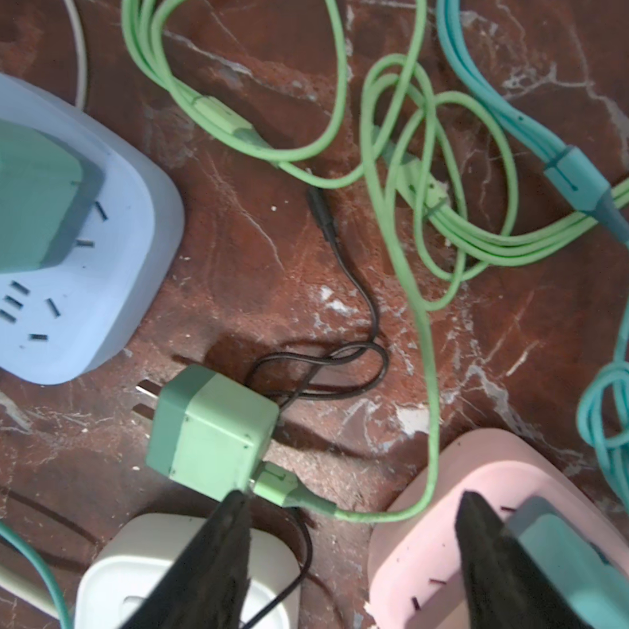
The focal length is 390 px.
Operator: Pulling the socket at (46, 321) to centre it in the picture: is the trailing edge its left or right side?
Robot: left
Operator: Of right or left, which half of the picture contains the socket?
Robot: left
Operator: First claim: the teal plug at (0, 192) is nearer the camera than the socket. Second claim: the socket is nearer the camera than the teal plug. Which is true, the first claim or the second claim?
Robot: the first claim
